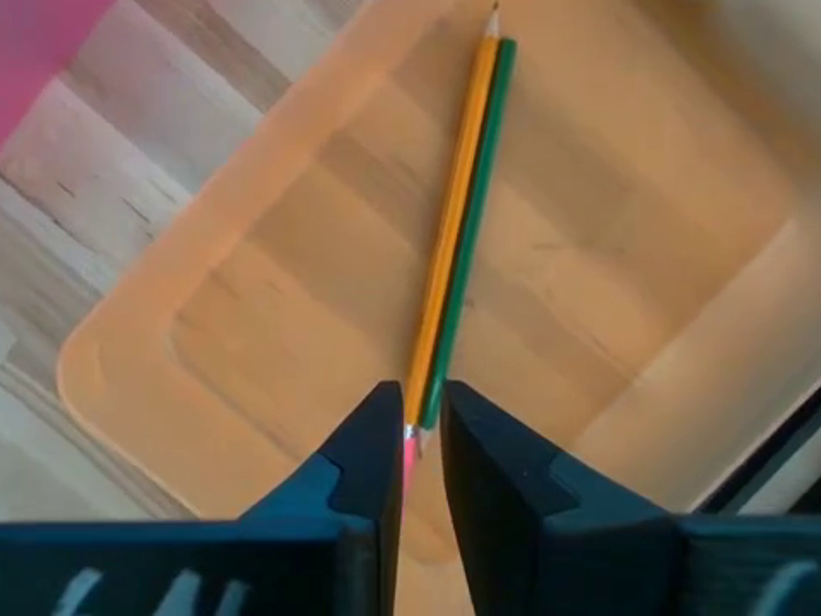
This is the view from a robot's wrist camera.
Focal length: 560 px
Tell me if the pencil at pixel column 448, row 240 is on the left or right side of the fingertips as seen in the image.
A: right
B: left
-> A
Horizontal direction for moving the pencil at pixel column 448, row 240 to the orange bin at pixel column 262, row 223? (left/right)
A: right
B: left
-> B
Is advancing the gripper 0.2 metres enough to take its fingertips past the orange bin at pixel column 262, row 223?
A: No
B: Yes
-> B
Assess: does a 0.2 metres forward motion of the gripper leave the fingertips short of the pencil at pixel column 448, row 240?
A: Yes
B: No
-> B
